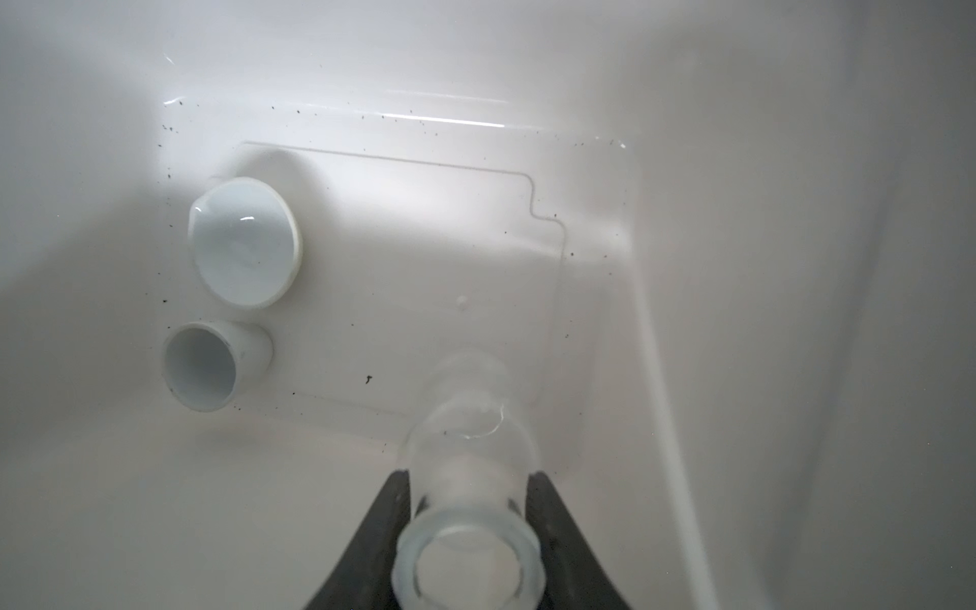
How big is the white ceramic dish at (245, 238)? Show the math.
Physical size: about 6.6 cm
Edge pixels: (217, 186), (274, 301)
Apparent size = sqrt((274 - 217)^2 + (301 - 186)^2) = 128 px
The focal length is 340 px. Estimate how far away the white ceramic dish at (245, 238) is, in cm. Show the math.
Depth = focal length * physical size / apparent size = 340 * 6.6 / 128 = 17.5 cm
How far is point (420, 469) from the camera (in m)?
0.091
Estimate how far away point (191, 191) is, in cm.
20.8
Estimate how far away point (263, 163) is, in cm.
19.9
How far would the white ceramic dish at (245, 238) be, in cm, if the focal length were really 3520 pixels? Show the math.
Depth = focal length * physical size / apparent size = 3520 * 6.6 / 128 = 181.5 cm
